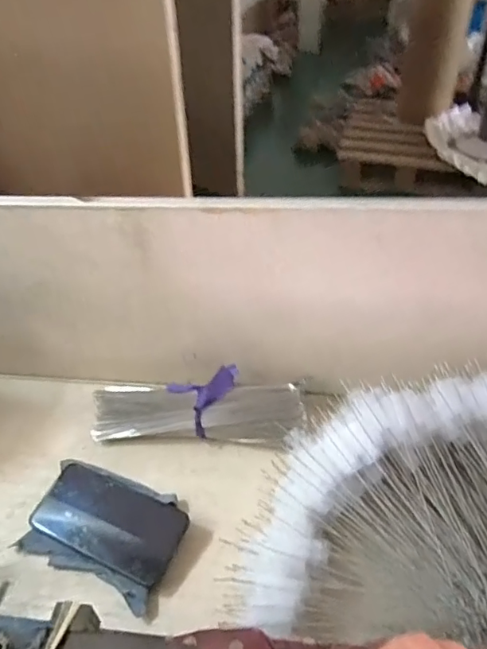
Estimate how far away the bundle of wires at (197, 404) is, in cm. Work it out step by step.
Edges: (94, 404), (303, 406)
Physical span parallel to the image plane ≈ 25.4 cm
Apparent span = sqrt((303 - 94)^2 + (406 - 404)^2) = 209 px
Focal length ≈ 510 px
Distance from the camera = focal length * physical span / apparent span = 510 * 25.4 / 209 = 62.0 cm
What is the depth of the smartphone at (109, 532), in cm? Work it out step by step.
Edges: (50, 487), (176, 552)
Physical span parallel to the image plane ≈ 14.9 cm
Apparent span = sqrt((176 - 50)^2 + (552 - 487)^2) = 142 px
Distance from the camera = focal length * physical span / apparent span = 510 * 14.9 / 142 = 53.5 cm
